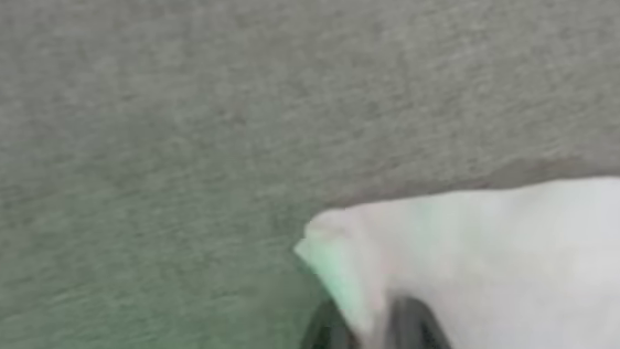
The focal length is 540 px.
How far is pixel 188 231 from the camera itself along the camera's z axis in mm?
134

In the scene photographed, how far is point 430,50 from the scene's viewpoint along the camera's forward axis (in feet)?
0.45

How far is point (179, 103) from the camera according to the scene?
0.460ft

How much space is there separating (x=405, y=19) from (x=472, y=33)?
1.8 centimetres

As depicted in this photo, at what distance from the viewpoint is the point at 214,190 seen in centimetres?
13.6

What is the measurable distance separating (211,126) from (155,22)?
0.099 feet

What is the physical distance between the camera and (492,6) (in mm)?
138

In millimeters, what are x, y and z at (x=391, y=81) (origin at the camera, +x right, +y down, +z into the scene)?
(21, -24, 138)

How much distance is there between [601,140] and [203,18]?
4.17 inches

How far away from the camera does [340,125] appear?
0.14m

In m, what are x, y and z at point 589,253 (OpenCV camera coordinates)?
(0.057, 0.016, 0.103)

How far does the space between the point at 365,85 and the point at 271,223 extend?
1.67 inches

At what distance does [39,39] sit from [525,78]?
12.2cm

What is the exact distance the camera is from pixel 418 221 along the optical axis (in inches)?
4.52

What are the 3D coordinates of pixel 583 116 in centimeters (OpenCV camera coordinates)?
(7.0, -1.5, 13.2)

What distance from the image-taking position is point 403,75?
0.454ft

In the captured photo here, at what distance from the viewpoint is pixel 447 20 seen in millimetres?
139

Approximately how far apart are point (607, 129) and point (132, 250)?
0.401ft

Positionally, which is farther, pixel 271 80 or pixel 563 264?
pixel 271 80
